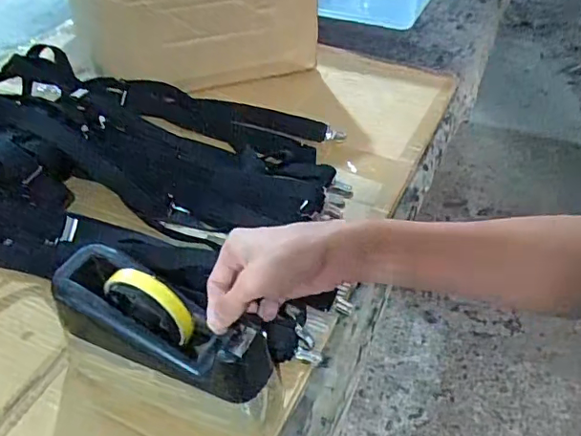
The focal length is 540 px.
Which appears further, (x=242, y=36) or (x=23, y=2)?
(x=23, y=2)

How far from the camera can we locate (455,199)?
6.121 feet

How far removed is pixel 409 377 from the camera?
1370 mm

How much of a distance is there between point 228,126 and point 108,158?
18.5cm

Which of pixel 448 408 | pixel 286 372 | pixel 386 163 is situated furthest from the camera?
pixel 448 408

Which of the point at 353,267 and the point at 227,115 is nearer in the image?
the point at 353,267

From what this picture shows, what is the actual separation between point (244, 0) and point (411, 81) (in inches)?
11.96

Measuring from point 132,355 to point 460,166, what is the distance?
170.3cm

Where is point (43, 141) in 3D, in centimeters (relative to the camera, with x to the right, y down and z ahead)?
(-29.4, -9.2, 64.5)

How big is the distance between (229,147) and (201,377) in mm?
388

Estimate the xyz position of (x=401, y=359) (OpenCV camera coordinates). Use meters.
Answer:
(0.288, 0.367, 1.403)

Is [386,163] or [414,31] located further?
[414,31]

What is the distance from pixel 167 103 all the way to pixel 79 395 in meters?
0.434

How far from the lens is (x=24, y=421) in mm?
473

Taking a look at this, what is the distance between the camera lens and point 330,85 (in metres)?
0.869

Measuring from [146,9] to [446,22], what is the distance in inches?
24.52

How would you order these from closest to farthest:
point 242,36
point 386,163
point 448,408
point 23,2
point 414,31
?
point 386,163, point 242,36, point 414,31, point 23,2, point 448,408

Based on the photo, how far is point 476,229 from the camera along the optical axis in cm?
39.3

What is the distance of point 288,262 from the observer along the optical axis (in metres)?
0.388

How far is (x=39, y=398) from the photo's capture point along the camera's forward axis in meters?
0.489

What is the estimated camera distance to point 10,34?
1.087 meters

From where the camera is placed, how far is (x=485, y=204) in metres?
1.913

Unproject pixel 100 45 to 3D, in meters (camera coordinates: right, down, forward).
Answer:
(-0.270, -0.245, 0.771)
